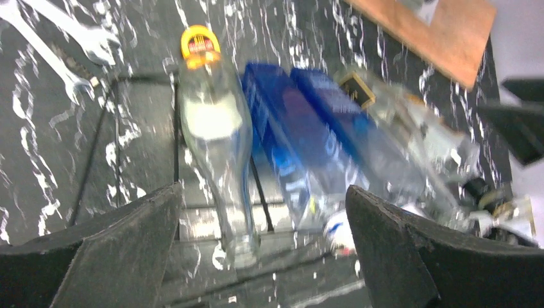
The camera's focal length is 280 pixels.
1. Would lining up on the wrench located at (76, 83) mean heading right? Write 1 for yes and 0 for no.
0
2. Along the direction of approach, how far does the wrench located at (76, 83) lie ahead of the tips, in millimeters? Roughly is fine. Don't use digits.
Two hundred thirty-nine millimetres.
